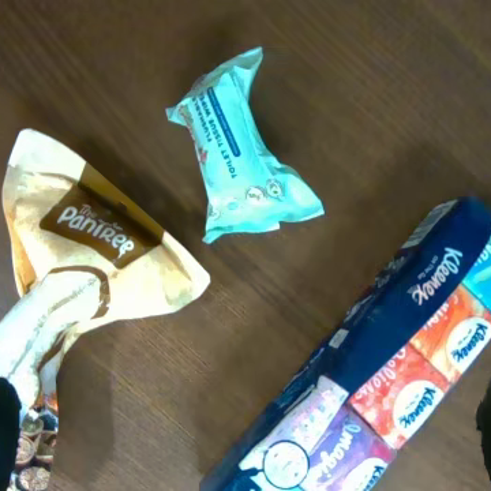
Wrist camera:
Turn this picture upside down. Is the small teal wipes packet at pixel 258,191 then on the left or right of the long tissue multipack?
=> right
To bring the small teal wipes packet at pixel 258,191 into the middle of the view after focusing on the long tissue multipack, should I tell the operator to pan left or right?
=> left
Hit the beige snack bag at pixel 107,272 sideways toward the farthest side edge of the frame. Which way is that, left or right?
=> right
